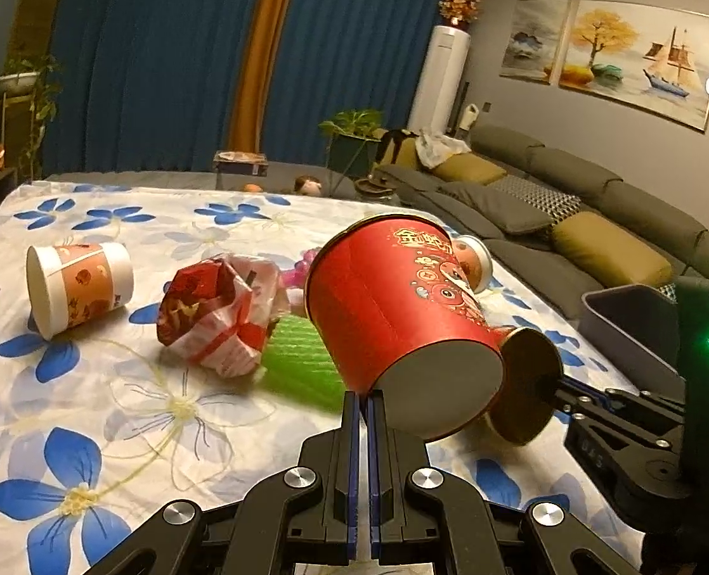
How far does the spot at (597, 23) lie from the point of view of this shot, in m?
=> 1.763 metres
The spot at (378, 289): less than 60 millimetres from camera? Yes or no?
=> no
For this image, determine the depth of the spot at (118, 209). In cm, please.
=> 44.6 centimetres
